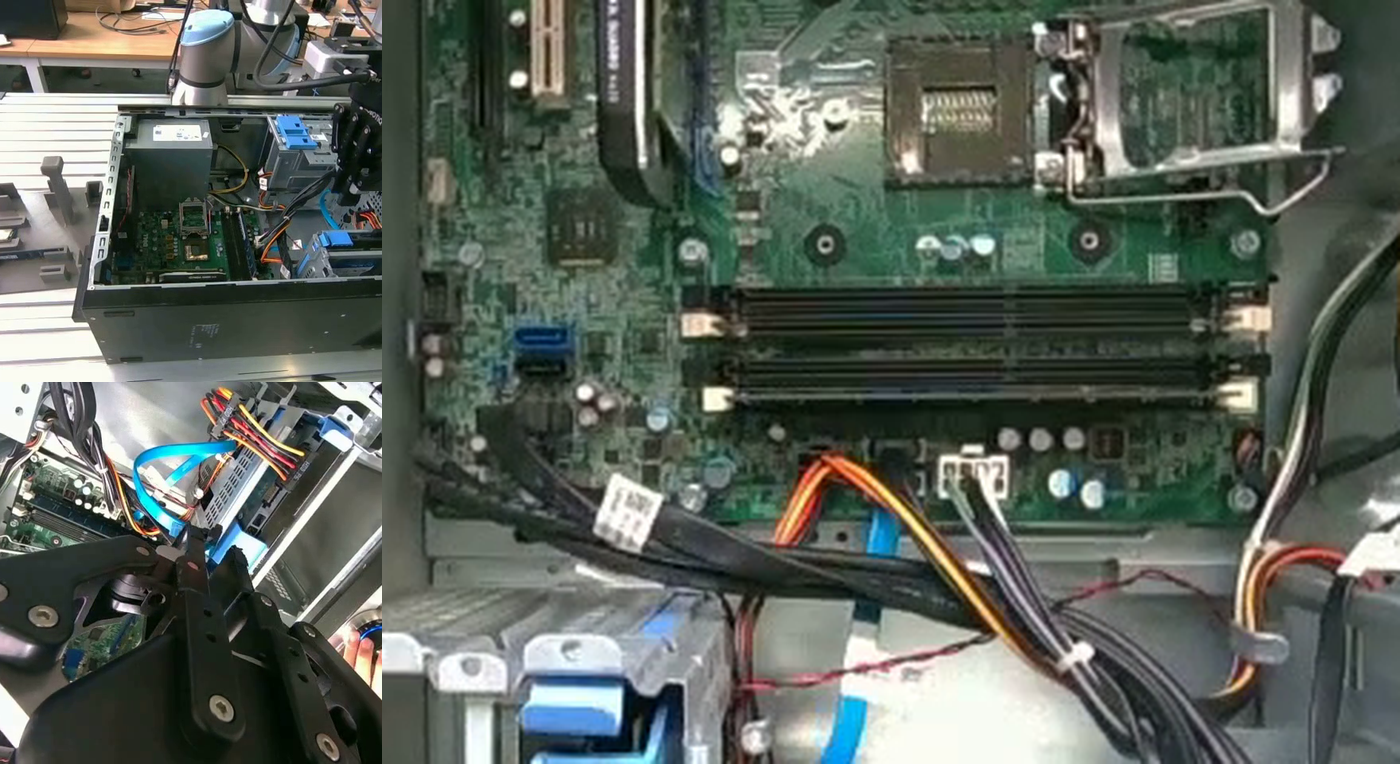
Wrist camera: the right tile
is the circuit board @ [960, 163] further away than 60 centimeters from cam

no

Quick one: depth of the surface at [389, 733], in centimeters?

Looks like 29.8 centimeters.

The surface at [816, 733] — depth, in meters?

About 0.337 meters.

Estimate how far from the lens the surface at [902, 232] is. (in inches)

It's about 13.2 inches away.

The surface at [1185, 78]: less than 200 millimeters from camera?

no

